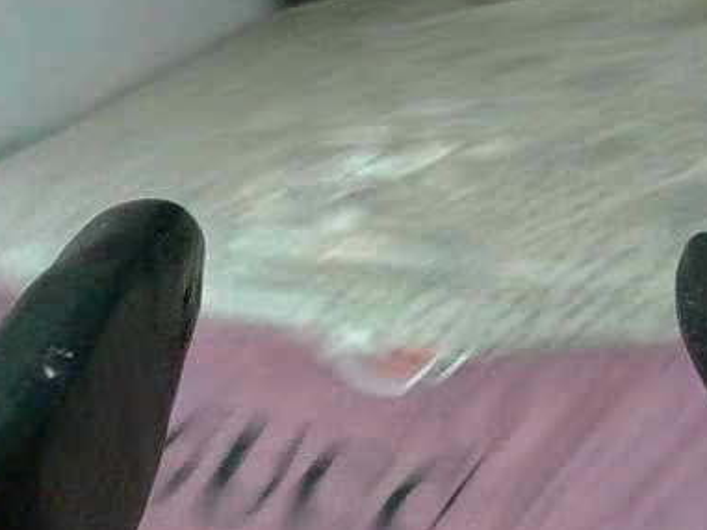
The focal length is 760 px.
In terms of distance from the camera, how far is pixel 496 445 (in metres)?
0.287

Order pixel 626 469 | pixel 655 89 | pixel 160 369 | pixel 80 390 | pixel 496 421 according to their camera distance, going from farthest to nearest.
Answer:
1. pixel 655 89
2. pixel 496 421
3. pixel 626 469
4. pixel 160 369
5. pixel 80 390

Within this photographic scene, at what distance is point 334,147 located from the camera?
2.627 feet

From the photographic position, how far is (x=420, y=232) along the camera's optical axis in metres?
0.561

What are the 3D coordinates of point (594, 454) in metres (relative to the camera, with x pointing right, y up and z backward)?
(0.078, -0.061, -0.247)

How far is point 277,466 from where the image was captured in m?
0.351

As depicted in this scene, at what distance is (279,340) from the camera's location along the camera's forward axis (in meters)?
0.498

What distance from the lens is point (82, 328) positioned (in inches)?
2.75

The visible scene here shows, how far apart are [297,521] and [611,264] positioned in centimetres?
23.4

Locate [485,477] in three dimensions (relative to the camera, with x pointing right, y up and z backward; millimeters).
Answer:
(48, -76, -278)

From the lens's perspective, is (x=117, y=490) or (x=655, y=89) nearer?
(x=117, y=490)

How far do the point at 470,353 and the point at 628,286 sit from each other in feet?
0.311

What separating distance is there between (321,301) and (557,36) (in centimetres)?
51.1

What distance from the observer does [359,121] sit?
850 mm

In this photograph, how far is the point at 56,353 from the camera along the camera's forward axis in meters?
0.067

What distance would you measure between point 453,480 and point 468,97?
0.564 meters

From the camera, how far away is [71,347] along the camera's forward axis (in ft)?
0.223

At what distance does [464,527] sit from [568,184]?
330 mm

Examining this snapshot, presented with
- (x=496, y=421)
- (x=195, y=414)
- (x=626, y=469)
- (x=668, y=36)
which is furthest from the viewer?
(x=668, y=36)

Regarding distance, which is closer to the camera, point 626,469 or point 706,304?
point 706,304

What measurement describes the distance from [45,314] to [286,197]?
65.6cm

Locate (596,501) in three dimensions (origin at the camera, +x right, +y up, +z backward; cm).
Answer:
(7.5, -7.2, -23.5)

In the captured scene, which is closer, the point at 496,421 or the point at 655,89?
the point at 496,421
